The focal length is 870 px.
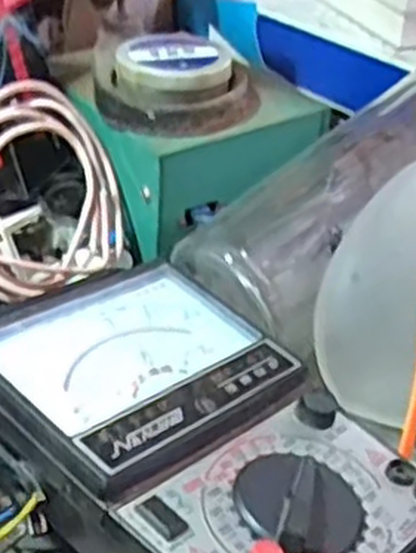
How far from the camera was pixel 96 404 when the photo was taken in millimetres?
307

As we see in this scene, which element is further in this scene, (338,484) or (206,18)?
(206,18)

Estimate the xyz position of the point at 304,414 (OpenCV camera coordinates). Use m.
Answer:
(0.037, 0.053, 0.329)

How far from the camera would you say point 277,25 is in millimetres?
551

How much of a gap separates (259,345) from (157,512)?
9.6cm

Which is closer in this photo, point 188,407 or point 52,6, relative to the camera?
point 188,407

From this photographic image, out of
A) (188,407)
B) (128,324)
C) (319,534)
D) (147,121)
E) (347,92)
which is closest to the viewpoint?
(319,534)

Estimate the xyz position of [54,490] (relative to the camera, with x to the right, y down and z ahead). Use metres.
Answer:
(-0.052, 0.072, 0.289)

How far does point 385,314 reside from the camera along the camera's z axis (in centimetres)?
32.6

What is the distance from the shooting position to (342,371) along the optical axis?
353 mm

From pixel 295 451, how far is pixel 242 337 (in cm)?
5.8

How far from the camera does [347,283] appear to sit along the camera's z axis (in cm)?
33.2

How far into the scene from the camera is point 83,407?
30.7cm

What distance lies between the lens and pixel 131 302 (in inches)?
14.18

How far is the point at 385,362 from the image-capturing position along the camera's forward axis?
0.34 m

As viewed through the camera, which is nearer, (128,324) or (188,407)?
(188,407)

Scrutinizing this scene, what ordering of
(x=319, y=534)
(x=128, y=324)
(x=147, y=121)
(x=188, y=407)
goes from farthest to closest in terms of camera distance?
(x=147, y=121) > (x=128, y=324) > (x=188, y=407) > (x=319, y=534)

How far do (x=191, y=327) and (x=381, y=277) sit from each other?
8.1 cm

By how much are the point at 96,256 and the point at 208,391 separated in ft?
0.41

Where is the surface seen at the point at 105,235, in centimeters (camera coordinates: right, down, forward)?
(-5.0, -1.9, 42.7)

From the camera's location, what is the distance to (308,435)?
0.32 metres

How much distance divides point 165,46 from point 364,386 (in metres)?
0.19

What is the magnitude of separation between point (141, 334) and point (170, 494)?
0.08m
